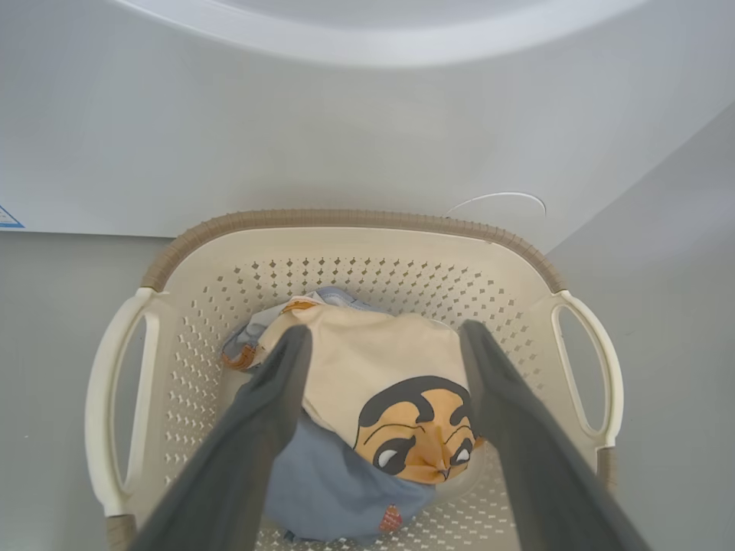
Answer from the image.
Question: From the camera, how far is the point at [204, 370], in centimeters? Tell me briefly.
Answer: Somewhere near 27.6cm.

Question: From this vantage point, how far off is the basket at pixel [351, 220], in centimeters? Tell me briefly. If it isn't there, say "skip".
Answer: Approximately 26.6cm.

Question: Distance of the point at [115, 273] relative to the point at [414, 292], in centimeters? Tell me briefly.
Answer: My estimate is 26.4cm.

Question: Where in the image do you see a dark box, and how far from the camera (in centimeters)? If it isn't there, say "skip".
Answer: skip

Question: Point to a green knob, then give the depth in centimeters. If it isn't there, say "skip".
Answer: skip

